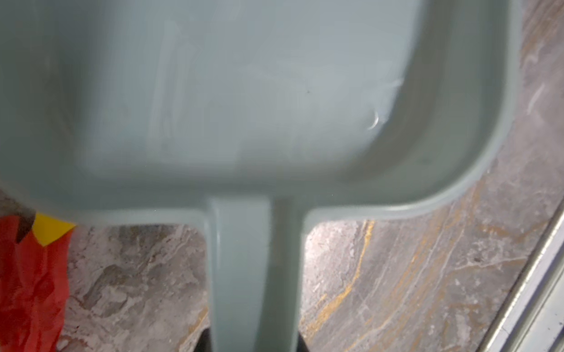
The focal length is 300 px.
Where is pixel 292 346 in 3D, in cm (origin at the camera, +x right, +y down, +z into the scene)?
(0.2, 3.7, 7.1)

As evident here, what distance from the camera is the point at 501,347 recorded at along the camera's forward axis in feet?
0.617

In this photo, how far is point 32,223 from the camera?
12.2 centimetres

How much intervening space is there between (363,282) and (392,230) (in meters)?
0.029

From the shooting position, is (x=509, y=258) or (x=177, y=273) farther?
(x=509, y=258)

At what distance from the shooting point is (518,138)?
159 millimetres

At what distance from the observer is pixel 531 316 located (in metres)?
0.187

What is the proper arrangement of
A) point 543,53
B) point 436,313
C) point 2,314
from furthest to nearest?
point 436,313
point 543,53
point 2,314

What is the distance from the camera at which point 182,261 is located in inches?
5.47

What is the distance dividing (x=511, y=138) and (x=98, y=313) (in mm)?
213

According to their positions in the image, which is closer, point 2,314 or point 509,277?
point 2,314

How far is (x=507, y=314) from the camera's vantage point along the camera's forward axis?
184mm

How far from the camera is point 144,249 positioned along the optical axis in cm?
13.4

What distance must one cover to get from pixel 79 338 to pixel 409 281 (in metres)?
0.167

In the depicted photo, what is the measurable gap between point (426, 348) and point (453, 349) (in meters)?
0.016

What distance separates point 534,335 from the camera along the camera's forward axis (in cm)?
19.0

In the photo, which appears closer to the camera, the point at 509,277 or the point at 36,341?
the point at 36,341

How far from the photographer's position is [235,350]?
7.1 centimetres

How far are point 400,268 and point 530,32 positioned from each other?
0.384ft

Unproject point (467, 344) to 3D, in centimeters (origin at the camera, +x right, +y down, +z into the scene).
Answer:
(10.4, 9.0, 18.4)

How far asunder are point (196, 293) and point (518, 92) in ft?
0.578

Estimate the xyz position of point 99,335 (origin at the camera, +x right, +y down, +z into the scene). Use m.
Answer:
(-0.089, 0.072, 0.140)

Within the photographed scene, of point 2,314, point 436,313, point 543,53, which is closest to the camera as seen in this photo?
point 2,314
